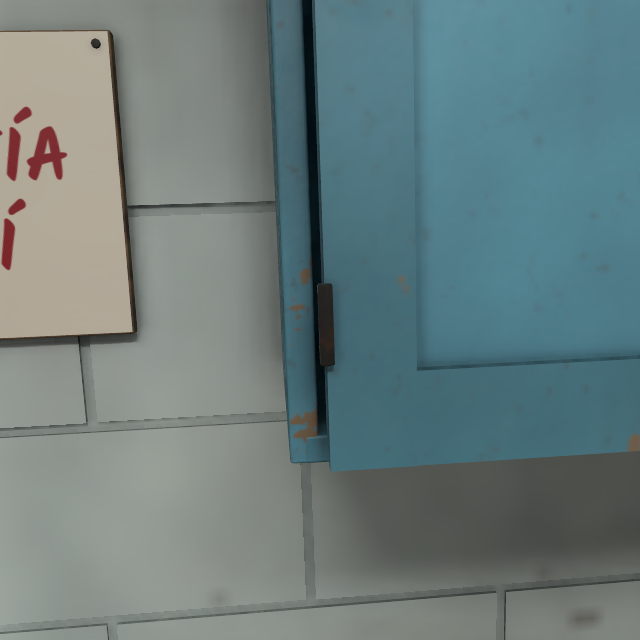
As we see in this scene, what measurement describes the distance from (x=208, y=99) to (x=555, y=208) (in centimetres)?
34.0

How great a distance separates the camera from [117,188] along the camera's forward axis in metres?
0.505

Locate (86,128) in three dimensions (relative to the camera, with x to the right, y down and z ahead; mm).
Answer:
(-200, -164, 495)

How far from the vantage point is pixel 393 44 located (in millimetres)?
267

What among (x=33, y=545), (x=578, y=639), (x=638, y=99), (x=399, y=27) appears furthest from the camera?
(x=578, y=639)

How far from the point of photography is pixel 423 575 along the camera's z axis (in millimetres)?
597

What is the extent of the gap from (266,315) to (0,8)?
0.344 metres

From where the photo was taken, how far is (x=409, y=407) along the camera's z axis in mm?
293

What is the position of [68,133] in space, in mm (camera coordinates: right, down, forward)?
(-215, -159, 495)

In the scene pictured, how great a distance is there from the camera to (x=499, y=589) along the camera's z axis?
0.612 m

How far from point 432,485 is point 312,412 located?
1.044 ft

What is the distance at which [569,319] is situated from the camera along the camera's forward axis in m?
0.302

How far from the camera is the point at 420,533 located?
0.590 metres

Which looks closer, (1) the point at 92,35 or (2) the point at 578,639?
(1) the point at 92,35

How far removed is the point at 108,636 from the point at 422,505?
1.123 ft

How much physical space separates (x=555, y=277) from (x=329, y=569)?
0.415 m

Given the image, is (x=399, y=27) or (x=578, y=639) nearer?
(x=399, y=27)

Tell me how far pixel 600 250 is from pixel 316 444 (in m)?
0.179

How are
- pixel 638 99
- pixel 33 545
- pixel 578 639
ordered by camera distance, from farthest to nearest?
pixel 578 639, pixel 33 545, pixel 638 99

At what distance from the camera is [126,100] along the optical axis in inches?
20.00

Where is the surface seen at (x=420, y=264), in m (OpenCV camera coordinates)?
(0.050, -0.028, 0.291)

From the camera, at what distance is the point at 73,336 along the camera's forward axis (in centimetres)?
52.2
